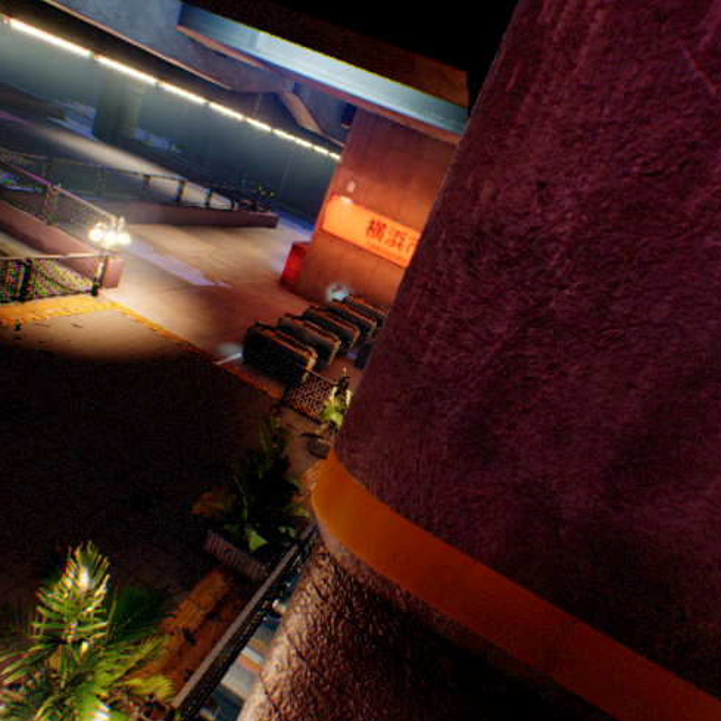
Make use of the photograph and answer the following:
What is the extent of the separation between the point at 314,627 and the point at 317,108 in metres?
21.2

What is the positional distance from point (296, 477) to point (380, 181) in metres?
14.6

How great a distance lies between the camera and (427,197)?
18.2m

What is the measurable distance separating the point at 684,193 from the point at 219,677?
22.8 ft

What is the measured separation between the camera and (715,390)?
157cm

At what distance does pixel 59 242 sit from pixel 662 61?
668 inches

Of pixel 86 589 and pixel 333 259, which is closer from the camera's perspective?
pixel 86 589

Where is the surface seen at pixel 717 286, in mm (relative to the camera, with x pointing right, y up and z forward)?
(1195, 252, 1490)

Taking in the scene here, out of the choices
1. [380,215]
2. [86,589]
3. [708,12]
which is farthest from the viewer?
[380,215]

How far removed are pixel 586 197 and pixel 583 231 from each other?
0.38ft

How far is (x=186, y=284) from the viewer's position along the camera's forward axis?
56.7 feet

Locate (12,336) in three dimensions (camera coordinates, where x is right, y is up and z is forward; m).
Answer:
(-7.62, 0.60, 10.84)

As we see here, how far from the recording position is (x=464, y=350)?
73.2 inches

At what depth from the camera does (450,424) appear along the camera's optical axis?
1944mm

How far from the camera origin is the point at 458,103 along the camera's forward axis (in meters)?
7.00

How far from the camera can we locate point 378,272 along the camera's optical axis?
1972 cm

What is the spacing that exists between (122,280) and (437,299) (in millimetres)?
16063

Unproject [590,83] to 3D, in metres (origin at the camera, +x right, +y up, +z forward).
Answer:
(0.78, 0.94, 1.47)

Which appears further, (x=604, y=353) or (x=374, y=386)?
(x=374, y=386)

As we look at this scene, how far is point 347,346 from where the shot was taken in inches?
648

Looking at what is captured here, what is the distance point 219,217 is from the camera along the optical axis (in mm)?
26589

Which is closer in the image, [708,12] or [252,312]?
[708,12]

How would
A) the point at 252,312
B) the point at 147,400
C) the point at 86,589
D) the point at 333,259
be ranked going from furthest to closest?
the point at 333,259
the point at 252,312
the point at 147,400
the point at 86,589
